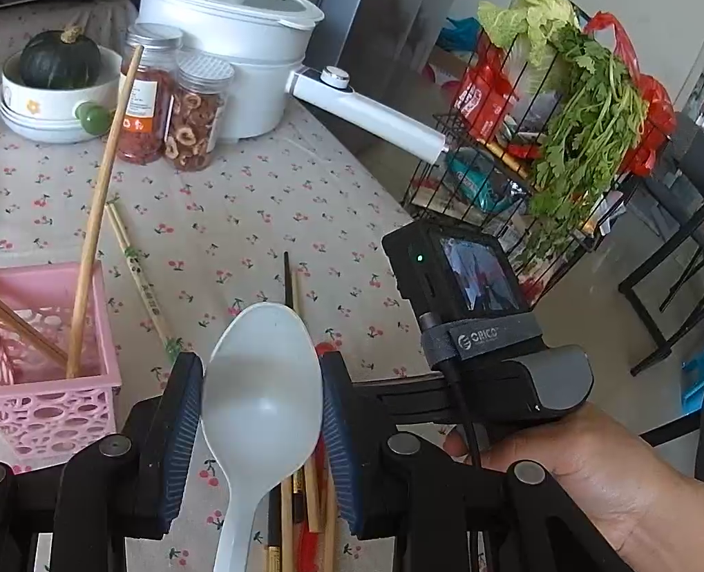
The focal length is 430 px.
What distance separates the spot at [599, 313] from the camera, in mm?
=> About 1438 mm.
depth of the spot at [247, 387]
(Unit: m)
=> About 0.128 m.
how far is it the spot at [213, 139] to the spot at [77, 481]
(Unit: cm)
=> About 42.0 cm.
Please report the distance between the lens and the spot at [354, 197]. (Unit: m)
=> About 0.521 m.
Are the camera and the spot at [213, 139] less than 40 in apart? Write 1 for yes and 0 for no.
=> 1
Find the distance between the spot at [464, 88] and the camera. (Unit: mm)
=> About 564 mm.
